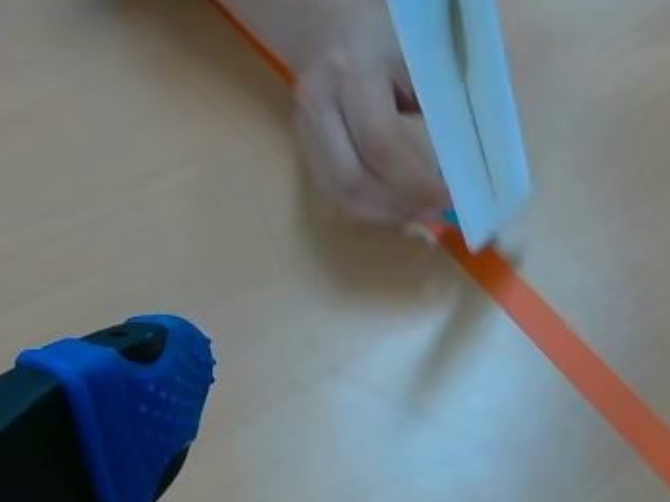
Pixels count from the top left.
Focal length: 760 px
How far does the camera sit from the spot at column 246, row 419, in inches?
13.3 in
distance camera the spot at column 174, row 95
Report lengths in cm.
49.1 cm
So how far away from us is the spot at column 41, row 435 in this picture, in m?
0.084 m
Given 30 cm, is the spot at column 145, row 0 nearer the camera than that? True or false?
false
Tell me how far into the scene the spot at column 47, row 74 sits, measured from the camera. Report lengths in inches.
20.2 in
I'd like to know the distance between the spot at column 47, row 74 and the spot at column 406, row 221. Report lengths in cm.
25.9 cm
